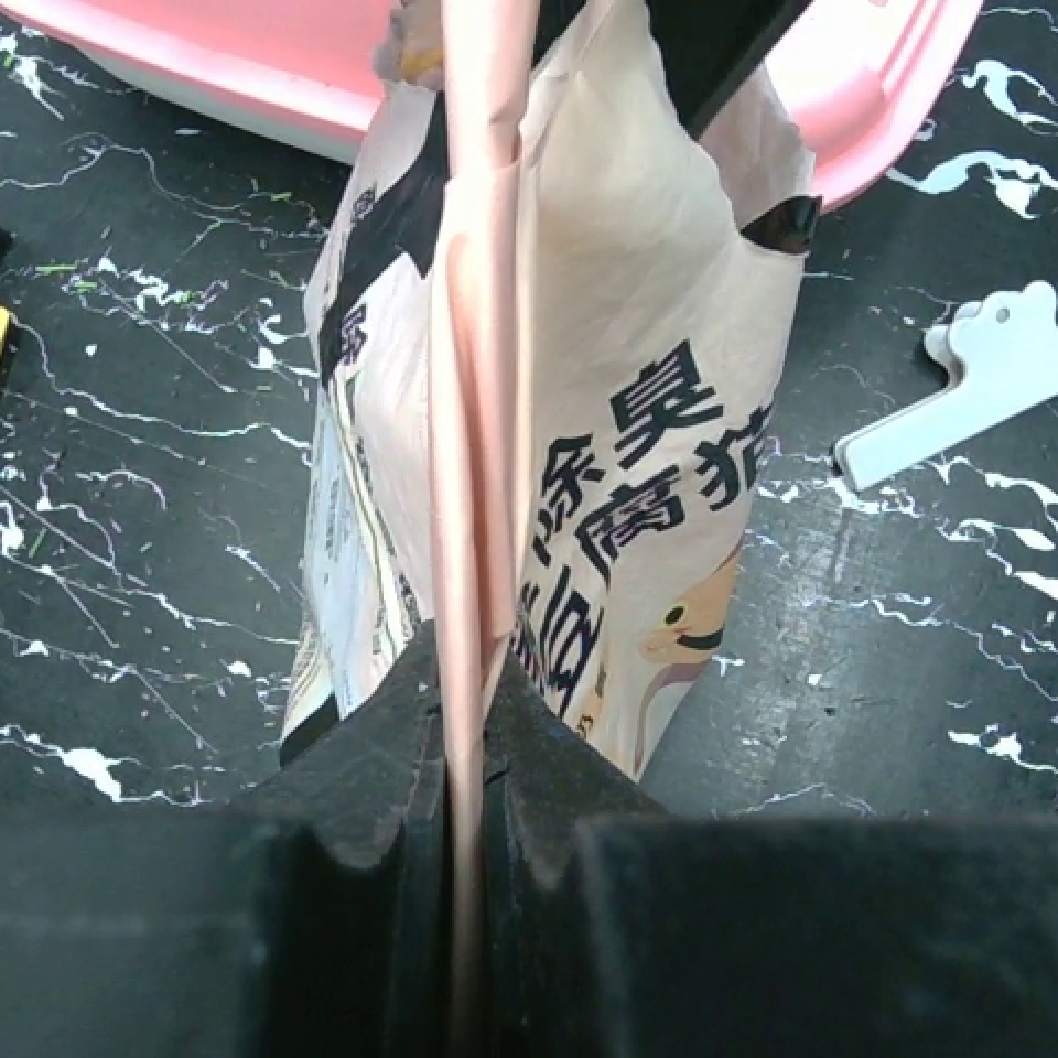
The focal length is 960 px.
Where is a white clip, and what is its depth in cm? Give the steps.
Position in the image: (1008, 353)
Edges: (980, 302), (1031, 407)
Size in pixels = √((1031 - 980)² + (407 - 302)²) = 117 px
Real size ≈ 4.5 cm
Depth = focal length × real size / size in pixels = 960 × 4.5 / 117 = 36.9 cm
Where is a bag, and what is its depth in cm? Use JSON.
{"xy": [664, 219], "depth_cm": 14.2}
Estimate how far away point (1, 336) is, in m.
0.385
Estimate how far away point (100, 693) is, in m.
0.371
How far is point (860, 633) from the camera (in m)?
0.358
